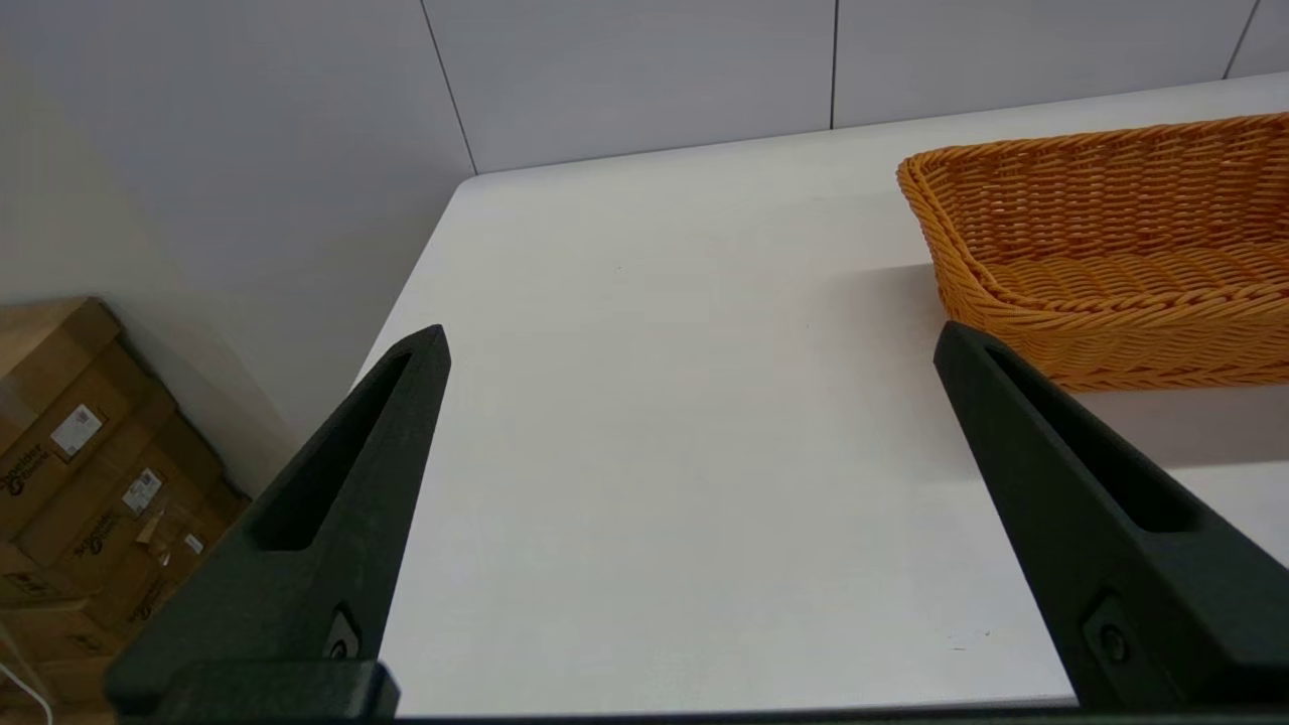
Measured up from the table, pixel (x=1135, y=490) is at 219 mm.
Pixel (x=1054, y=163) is 79 mm above the table.
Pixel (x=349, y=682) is 236 mm above the table.
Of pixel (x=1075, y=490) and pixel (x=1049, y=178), pixel (x=1049, y=178) is lower.
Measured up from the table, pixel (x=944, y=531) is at 0 mm.
